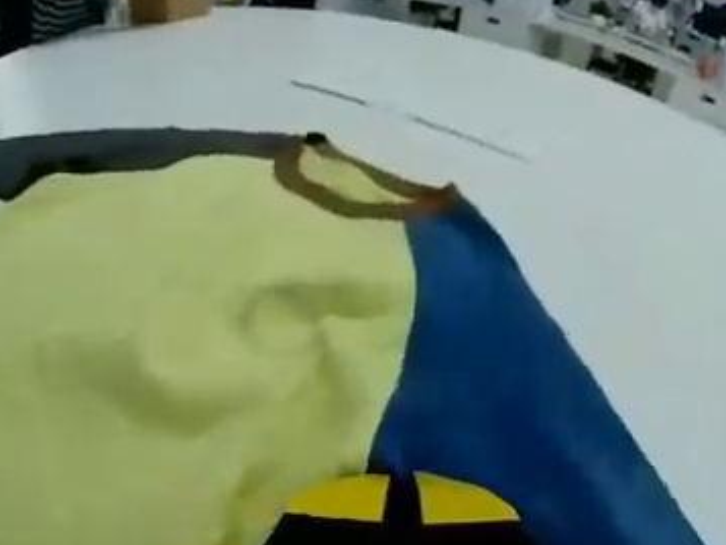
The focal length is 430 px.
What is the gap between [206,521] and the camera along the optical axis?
115mm

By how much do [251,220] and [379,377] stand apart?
124 millimetres

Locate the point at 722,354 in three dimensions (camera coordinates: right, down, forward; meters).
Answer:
(0.203, 0.047, 0.179)

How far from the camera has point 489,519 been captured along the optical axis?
0.081 metres

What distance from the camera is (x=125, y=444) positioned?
0.132 metres

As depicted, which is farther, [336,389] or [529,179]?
[529,179]

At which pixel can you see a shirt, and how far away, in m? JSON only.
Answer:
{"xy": [535, 421], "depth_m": 0.143}

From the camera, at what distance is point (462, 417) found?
0.144 m

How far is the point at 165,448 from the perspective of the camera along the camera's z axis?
133 mm

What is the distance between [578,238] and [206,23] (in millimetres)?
1094

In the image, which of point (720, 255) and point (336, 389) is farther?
point (720, 255)

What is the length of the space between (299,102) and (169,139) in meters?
0.143

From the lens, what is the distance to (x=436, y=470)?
0.126 m

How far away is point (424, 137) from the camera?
1.174ft

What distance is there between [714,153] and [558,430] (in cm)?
61.7

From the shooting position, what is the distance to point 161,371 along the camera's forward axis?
15.0 centimetres

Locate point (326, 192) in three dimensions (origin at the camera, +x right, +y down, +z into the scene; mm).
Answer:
(-23, -49, 263)

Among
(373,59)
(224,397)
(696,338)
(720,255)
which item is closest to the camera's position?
(224,397)
